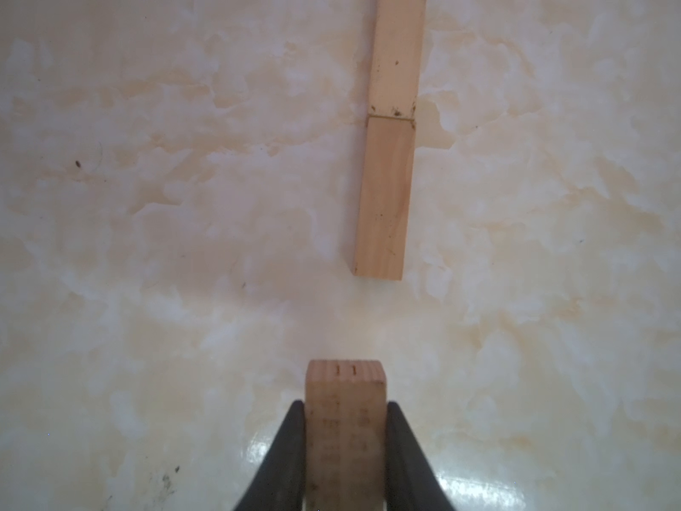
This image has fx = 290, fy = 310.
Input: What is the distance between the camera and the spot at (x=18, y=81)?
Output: The spot at (x=18, y=81) sits about 0.156 meters away.
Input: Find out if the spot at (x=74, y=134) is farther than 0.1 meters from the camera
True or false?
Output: true
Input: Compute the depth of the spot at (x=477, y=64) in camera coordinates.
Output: Roughly 0.156 meters.
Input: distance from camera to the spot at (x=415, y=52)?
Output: 0.143 meters from the camera.
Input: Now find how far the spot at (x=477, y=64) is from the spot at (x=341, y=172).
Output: Around 0.094 meters, point to point.
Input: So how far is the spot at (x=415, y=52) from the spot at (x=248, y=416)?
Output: About 0.197 meters apart.
